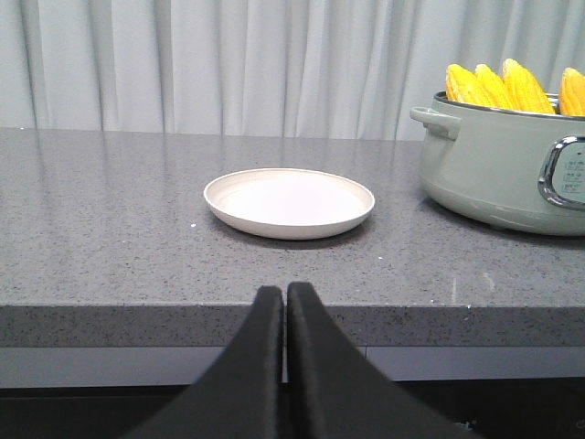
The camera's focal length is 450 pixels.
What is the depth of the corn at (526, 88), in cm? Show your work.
True size ≈ 4.0 cm
Endpoints: (513, 97), (538, 81)
Apparent size = √((538 - 513)² + (97 - 81)²) = 30 px
Depth = focal length × true size / apparent size = 450 × 4.0 / 30 = 60.0 cm
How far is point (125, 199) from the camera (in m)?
0.563
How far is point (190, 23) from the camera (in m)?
0.865
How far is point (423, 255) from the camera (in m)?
0.448
